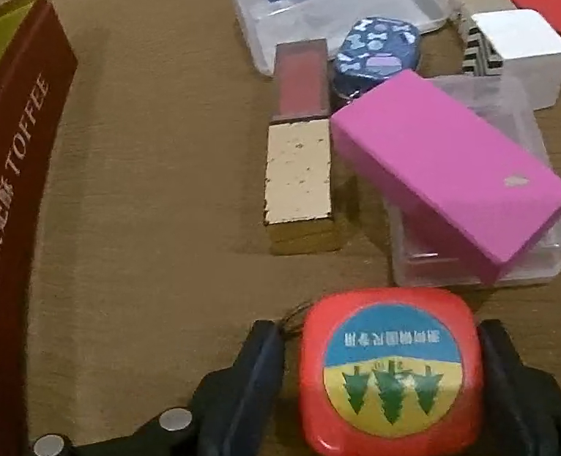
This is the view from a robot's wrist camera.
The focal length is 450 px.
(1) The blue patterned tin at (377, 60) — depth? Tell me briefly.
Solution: I'd estimate 14.4 centimeters.
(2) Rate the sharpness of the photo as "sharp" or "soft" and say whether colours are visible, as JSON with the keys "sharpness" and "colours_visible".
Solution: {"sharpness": "soft", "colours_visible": true}
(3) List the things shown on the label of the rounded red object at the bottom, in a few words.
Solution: Green trees and white writing
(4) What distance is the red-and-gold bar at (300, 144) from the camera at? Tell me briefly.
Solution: The red-and-gold bar at (300, 144) sits about 13.4 centimeters away.
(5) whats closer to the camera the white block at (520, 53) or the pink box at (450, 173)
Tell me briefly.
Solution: Looks like the pink box.
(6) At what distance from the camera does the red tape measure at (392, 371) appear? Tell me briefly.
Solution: Roughly 9.6 centimeters from the viewpoint.
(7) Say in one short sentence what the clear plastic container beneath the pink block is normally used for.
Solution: It is normally used to hold or store small items.
